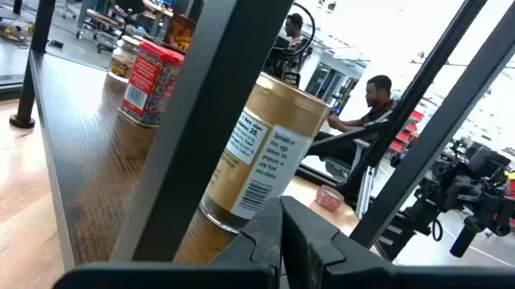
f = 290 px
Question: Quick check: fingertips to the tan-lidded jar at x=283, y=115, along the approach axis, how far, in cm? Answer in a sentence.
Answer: The gripper's remaining advance to be level with the tan-lidded jar at x=283, y=115 is 8.8 cm.

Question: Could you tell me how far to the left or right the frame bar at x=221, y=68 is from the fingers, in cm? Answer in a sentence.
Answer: Centering the tool tip on the frame bar at x=221, y=68 calls for a sideways translation of 1.9 cm left.

